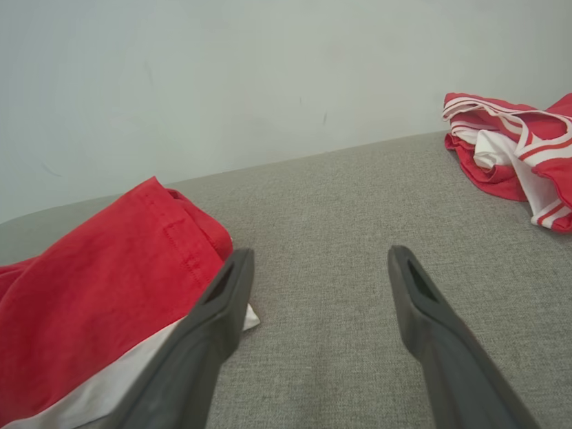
Prompt: Give me the depth of point (131, 279). Measure in metres.
Response: 0.196

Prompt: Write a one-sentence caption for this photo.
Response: Red and white fabric items lie on a grey woven surface beside a pale wall.

Prompt: Find the real distance, not the image one, between the point @ (65, 333) and point (153, 195). Measure in metres.
Response: 0.093

Prompt: At what distance from the camera does the point @ (65, 333) appear? Measure in metres.
Response: 0.180

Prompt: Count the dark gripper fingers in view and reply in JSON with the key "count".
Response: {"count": 2}

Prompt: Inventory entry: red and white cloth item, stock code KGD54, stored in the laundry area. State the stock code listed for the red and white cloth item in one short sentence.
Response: The stock code is KGD54.

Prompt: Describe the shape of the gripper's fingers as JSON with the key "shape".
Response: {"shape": "tapered"}

